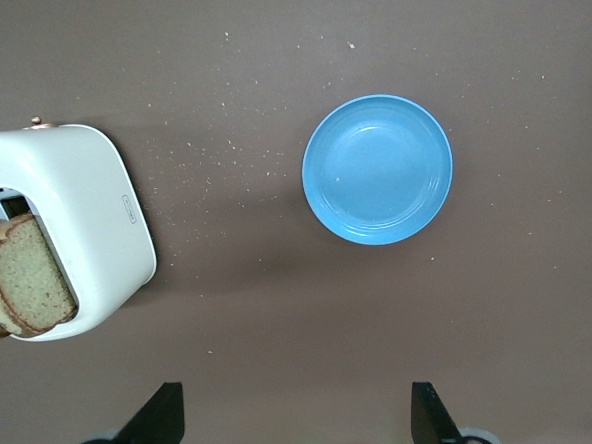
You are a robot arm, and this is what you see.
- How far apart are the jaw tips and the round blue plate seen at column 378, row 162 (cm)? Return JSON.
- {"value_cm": 40.6}
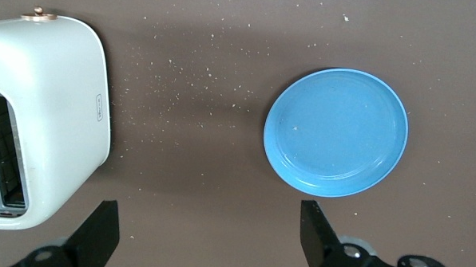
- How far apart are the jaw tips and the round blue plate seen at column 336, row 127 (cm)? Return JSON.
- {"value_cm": 32.6}
